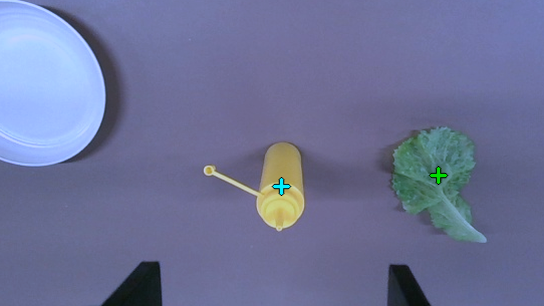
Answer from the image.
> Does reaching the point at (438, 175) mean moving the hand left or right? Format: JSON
{"answer": "right"}
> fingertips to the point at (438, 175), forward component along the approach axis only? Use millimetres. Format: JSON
{"answer_mm": 333}
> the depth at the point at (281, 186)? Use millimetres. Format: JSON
{"answer_mm": 379}
